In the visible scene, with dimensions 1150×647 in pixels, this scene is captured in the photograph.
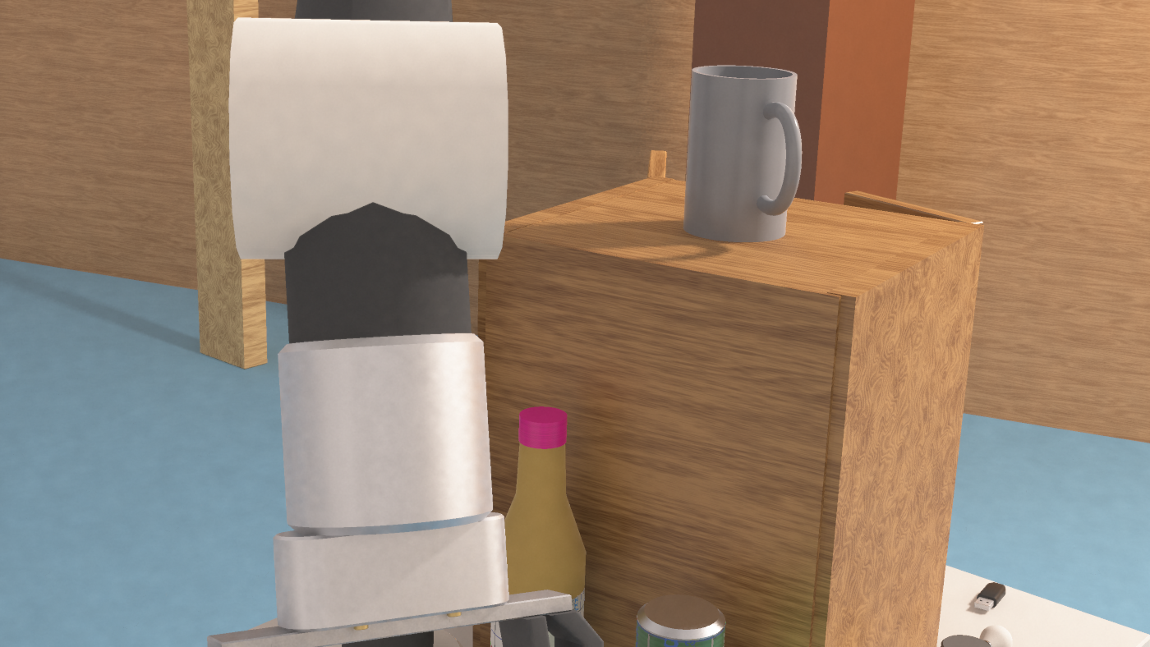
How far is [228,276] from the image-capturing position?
4.00 meters

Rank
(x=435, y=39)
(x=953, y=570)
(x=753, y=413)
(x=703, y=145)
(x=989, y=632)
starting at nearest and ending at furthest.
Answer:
(x=435, y=39)
(x=753, y=413)
(x=703, y=145)
(x=989, y=632)
(x=953, y=570)

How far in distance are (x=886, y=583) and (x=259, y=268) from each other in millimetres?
3165

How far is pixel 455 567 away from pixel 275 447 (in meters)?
3.06

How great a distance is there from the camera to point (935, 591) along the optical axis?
44.43 inches

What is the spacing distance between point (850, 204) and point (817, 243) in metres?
0.17

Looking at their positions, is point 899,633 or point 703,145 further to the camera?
point 899,633

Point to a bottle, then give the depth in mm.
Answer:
(543, 516), 953 mm

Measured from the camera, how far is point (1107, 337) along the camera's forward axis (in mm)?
3708

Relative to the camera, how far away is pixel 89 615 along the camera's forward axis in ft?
8.89

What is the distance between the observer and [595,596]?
101.6 cm

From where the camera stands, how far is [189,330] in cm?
435.1

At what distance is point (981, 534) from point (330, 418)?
9.393 feet

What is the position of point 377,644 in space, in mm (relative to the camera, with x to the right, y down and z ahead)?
(-132, 214, 1019)

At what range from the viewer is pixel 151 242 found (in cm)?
478.1

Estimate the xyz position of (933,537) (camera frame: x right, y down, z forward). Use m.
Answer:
(0.258, 0.154, 1.099)

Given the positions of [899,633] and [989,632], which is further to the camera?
[989,632]

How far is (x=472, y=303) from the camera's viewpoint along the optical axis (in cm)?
438.1
